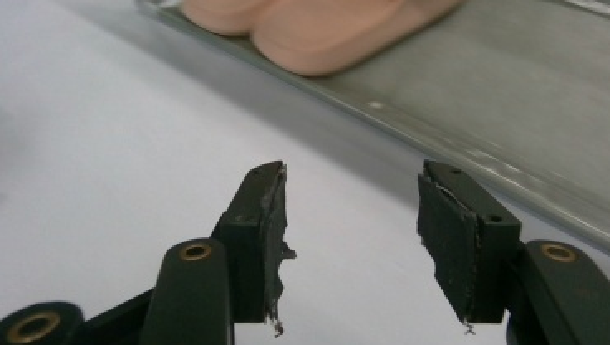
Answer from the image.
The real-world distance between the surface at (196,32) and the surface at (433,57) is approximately 218 millimetres.
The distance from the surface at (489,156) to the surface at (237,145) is 181 millimetres.
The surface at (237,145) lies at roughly 273 millimetres from the camera.
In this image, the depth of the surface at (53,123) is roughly 303 millimetres.
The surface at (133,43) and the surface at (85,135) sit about 109 millimetres from each other.
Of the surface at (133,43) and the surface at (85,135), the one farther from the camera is the surface at (133,43).
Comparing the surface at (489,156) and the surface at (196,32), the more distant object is the surface at (196,32).
